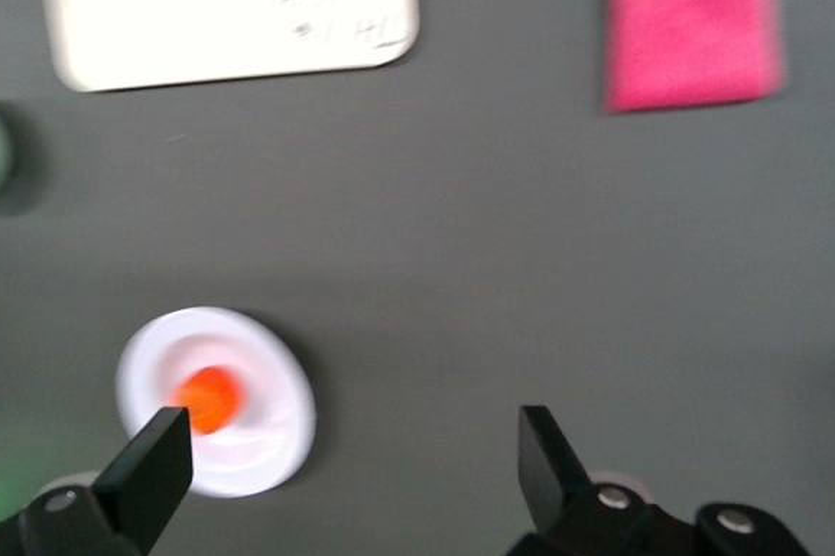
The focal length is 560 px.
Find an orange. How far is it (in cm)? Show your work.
Pixel: (207, 399)
Endpoints: (191, 375), (231, 423)
Size in the image = √((231 - 191)² + (423 - 375)²) = 62 px
Actual size ≈ 6.6 cm
Depth = focal length · actual size / size in the image = 560 · 6.6 / 62 = 59.6 cm
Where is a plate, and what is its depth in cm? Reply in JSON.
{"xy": [272, 441], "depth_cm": 60.3}
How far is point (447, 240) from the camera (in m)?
0.535
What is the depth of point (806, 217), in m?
0.462
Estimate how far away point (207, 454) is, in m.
0.633
